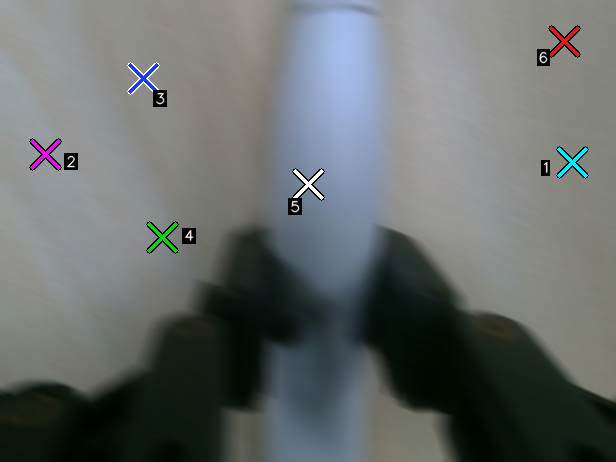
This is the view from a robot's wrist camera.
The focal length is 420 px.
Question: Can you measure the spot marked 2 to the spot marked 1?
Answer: 13.8 cm

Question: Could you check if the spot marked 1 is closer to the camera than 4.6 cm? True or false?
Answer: false

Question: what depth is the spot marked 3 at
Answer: 9.9 cm

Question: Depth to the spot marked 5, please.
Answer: 8.1 cm

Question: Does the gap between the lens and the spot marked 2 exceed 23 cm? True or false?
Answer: false

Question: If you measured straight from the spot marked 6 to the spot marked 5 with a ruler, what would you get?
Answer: 7.5 cm

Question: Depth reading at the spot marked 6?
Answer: 10.4 cm

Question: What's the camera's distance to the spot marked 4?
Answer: 11.3 cm

